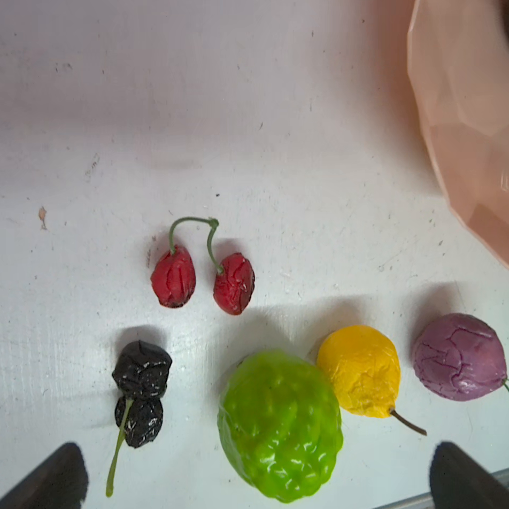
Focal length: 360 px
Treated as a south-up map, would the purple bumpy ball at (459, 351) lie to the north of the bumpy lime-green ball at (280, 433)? No
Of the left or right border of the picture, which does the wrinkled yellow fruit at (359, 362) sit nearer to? Right
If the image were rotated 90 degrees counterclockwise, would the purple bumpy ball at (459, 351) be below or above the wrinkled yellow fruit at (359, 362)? Above
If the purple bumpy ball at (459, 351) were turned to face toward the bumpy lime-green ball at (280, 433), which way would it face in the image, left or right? Left
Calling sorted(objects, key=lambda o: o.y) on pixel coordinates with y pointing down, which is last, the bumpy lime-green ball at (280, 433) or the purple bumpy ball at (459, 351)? The bumpy lime-green ball
